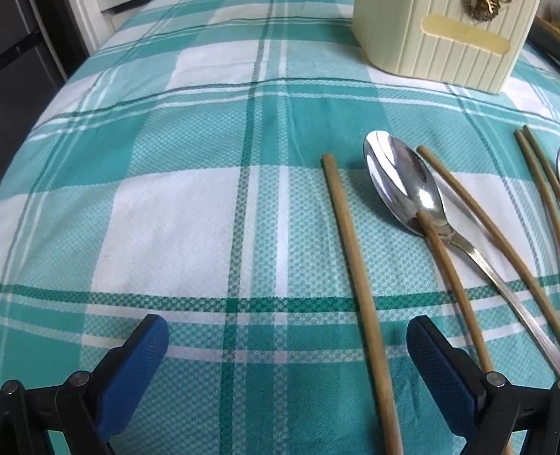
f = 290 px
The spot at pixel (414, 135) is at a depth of 17.4 centimetres.
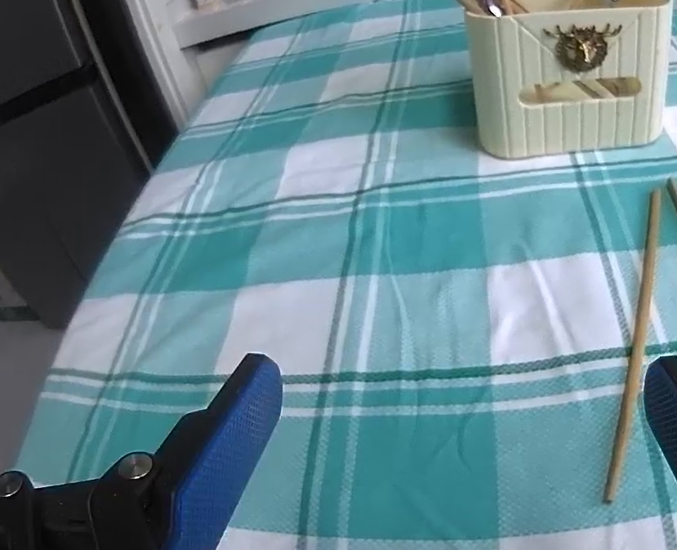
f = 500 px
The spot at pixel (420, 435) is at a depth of 25.2 centimetres.
